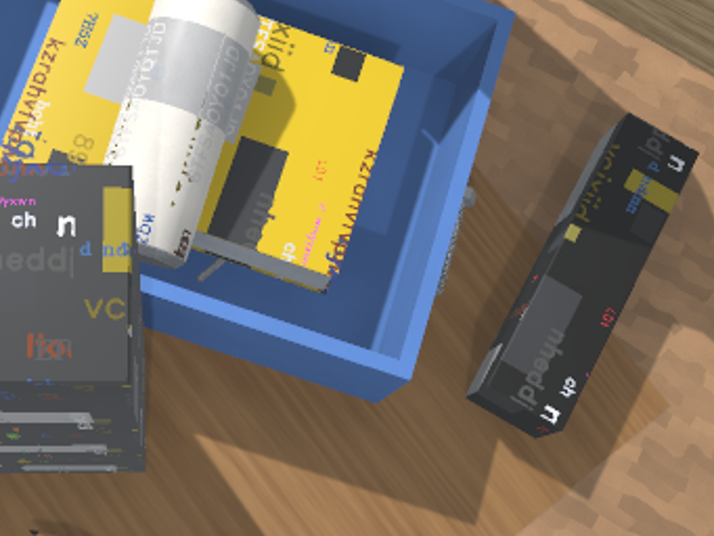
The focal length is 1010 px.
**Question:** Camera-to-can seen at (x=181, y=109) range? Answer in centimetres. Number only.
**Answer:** 47.7

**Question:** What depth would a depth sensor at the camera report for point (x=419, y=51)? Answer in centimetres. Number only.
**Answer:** 57.6

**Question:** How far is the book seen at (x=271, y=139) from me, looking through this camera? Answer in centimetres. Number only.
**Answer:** 52.6

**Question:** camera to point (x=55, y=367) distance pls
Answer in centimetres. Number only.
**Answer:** 23.7

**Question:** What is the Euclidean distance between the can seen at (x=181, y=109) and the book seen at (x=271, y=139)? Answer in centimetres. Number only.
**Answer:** 6.3

